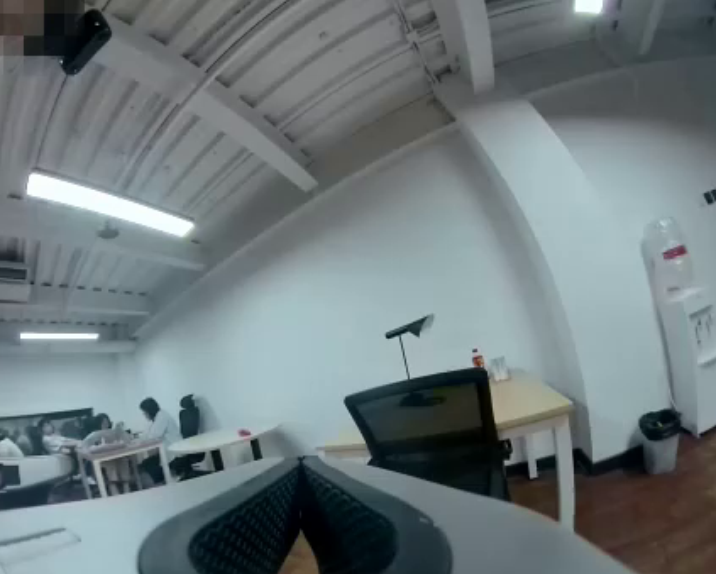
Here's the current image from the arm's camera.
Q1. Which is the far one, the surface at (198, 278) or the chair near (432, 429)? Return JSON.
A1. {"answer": "surface at (198, 278)"}

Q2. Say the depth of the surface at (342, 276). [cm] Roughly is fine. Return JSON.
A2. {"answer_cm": 222}

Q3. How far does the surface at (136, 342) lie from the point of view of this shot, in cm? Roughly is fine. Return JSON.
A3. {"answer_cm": 373}

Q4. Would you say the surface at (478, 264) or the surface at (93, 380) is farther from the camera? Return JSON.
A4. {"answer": "surface at (93, 380)"}

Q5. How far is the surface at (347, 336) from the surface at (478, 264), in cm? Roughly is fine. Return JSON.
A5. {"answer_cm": 115}

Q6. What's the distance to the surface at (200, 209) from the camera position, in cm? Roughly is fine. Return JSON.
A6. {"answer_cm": 238}

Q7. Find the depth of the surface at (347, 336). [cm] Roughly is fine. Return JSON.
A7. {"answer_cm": 213}

